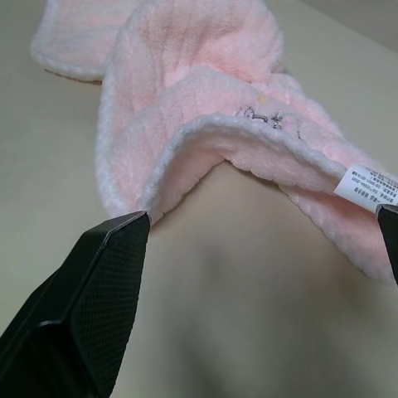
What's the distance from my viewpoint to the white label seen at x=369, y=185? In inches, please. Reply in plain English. Seen from the camera, the white label seen at x=369, y=185 lies at a depth of 5.5 inches.
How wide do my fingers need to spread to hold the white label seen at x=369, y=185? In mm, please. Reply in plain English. Measured across, the white label seen at x=369, y=185 comes to 17 millimetres.
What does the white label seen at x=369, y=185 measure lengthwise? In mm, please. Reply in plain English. Judging from the image, the white label seen at x=369, y=185 is about 25 millimetres long.
